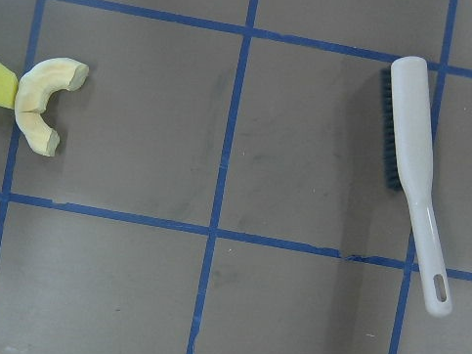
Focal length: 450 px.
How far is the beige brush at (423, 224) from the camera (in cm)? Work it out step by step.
Real size: about 27.7 cm
Edge pixels: (405, 57), (433, 315)
Apparent size = sqrt((433 - 405)^2 + (315 - 57)^2) = 260 px
Distance = focal length * real size / apparent size = 450 * 27.7 / 260 = 47.9 cm
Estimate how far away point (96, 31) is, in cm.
52.7
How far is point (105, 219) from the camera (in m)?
0.531
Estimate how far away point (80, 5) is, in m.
0.526
